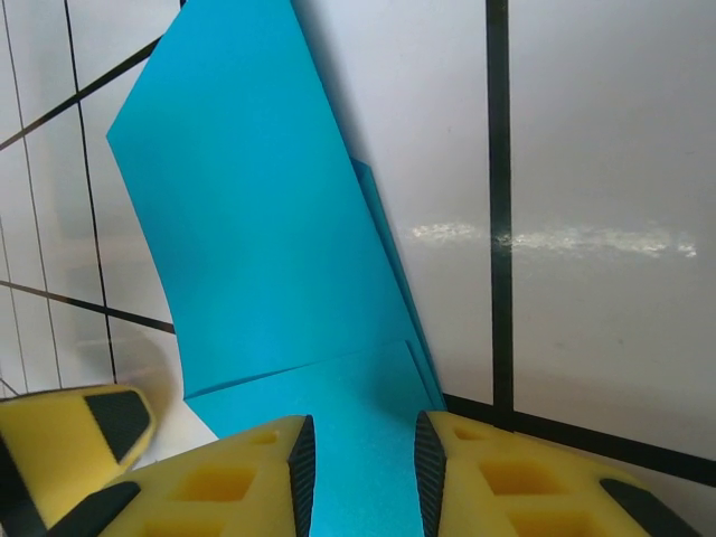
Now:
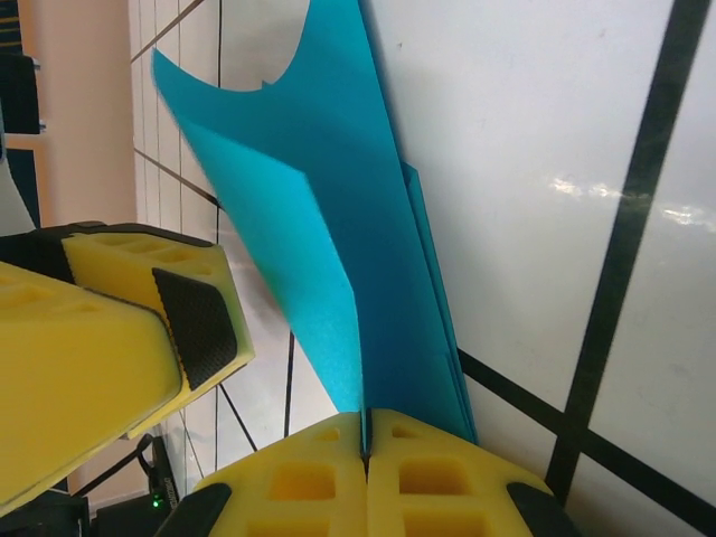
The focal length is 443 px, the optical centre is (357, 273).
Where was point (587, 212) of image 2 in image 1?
[471, 251]
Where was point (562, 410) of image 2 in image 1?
[491, 403]
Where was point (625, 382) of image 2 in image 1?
[529, 366]
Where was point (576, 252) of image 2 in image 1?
[471, 281]
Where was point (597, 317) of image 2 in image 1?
[498, 324]
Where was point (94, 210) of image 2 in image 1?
out of view
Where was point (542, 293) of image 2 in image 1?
[453, 318]
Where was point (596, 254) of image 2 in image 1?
[485, 279]
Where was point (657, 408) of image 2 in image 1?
[554, 378]
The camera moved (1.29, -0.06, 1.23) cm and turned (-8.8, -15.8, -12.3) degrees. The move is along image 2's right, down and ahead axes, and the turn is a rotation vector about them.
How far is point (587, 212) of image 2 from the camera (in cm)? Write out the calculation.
Same point in image 1: (471, 251)
Lens distortion: small
With the camera's turn undone = (471, 251) rotated by (8.8, 15.8, 12.3) degrees = (628, 218)
Parallax in x = 628 − 587 = 41 px
Pixels from centre = 628 − 357 = 271 px
Depth = (focal length × move right − pixels from centre × move ahead) ÷ parallax = (443 × 1.29 − 271 × 1.23) ÷ 41 = (571.47 − 333.33) ÷ 41 = 238.14 ÷ 41 = 5.8 cm
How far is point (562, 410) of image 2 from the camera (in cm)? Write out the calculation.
Same point in image 1: (491, 403)
Lens distortion: small
With the camera's turn undone = (491, 403) rotated by (8.8, 15.8, 12.3) degrees = (603, 384)
Parallax in x = 603 − 562 = 41 px
Pixels from centre = 603 − 357 = 246 px
Depth = (focal length × move right − pixels from centre × move ahead) ÷ parallax = (443 × 1.29 − 246 × 1.23) ÷ 41 = (571.47 − 302.58) ÷ 41 = 268.89 ÷ 41 = 6.6 cm
